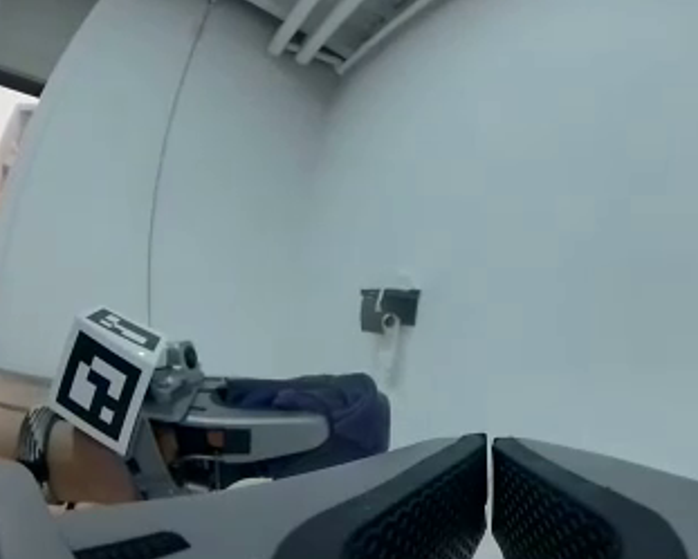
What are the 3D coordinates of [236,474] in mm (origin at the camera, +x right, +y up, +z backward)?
(-97, -150, -264)

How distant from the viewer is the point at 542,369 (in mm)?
606

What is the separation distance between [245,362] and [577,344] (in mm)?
1631

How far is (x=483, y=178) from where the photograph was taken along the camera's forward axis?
86.7 centimetres

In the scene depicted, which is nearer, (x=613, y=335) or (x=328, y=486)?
(x=328, y=486)

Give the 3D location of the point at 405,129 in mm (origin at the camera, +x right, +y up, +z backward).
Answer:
(193, 600, -1294)

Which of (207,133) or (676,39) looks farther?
(207,133)

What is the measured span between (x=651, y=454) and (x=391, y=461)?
61.0 centimetres

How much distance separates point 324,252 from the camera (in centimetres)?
165.6

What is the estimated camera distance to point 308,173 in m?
2.053

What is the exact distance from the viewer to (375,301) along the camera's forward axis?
102.1 centimetres

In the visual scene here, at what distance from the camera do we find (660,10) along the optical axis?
1.469 feet

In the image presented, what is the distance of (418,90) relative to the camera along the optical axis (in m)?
1.286

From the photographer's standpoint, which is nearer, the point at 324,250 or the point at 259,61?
the point at 324,250

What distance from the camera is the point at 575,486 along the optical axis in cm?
5.8

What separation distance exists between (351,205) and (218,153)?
84.2 cm

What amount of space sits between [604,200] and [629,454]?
20.05 inches

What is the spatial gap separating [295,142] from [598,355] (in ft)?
6.431

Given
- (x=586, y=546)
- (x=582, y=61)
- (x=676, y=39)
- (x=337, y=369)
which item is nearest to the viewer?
(x=586, y=546)

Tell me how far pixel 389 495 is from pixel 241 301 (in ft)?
6.110

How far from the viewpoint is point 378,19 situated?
1888mm

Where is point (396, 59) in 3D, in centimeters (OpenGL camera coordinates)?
(16.3, 110.4, -155.5)

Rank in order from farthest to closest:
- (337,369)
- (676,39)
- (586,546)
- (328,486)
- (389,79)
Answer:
1. (389,79)
2. (337,369)
3. (676,39)
4. (328,486)
5. (586,546)
